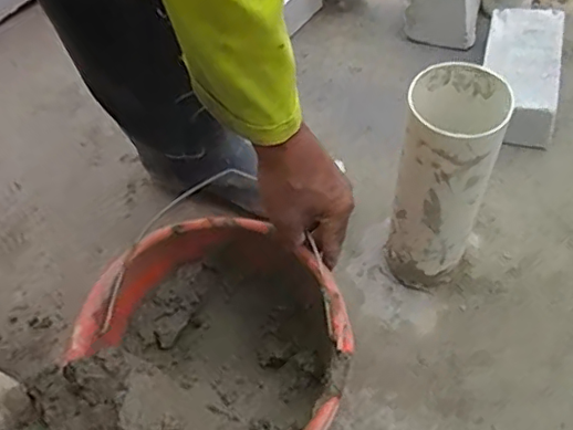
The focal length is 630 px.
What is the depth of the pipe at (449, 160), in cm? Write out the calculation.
Opposite edges: (459, 61), (427, 285)
True size ~ 23.1 cm
Size in pixels = sqrt((459 - 427)**2 + (285 - 61)**2) = 226 px
Distance = focal length * true size / size in pixels = 630 * 23.1 / 226 = 64.4 cm
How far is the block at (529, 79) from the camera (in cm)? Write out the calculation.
Opposite edges: (526, 8), (515, 146)
True size ~ 19.0 cm
Size in pixels = sqrt((526 - 515)**2 + (146 - 8)**2) = 138 px
Distance = focal length * true size / size in pixels = 630 * 19.0 / 138 = 86.7 cm
